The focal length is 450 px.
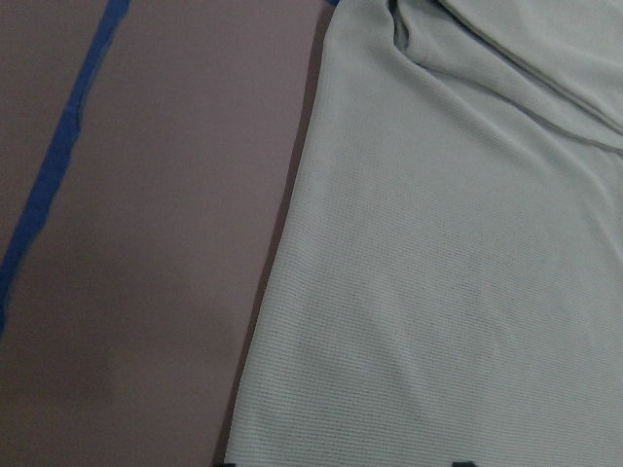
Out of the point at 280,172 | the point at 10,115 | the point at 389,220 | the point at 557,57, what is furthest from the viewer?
the point at 557,57

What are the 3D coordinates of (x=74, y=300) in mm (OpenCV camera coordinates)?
(-103, 28, 197)

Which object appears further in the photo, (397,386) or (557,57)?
(557,57)

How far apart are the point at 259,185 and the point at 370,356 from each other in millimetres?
113

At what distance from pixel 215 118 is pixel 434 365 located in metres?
0.19

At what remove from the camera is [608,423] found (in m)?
0.32

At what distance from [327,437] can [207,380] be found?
70 millimetres

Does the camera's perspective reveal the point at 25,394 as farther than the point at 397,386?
No

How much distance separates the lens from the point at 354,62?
0.28 metres

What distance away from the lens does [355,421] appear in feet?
0.80

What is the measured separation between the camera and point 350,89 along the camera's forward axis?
0.909 ft

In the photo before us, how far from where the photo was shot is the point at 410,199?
0.28 metres

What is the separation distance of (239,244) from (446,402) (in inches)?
6.03

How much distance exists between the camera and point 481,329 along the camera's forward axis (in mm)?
288

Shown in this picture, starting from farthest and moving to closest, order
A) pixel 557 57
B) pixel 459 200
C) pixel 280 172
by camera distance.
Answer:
pixel 557 57 > pixel 459 200 > pixel 280 172

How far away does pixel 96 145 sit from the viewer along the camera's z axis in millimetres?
212

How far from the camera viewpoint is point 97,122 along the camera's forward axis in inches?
8.45

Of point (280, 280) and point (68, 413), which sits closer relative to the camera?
point (68, 413)

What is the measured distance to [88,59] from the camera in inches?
8.57

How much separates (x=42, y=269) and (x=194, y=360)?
7.7cm

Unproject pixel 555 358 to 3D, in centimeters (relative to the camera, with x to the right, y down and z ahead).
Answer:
(16.7, 8.4, 31.1)

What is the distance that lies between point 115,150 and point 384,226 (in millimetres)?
153

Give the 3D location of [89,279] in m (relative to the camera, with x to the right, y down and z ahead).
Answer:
(-0.099, 0.019, 0.200)
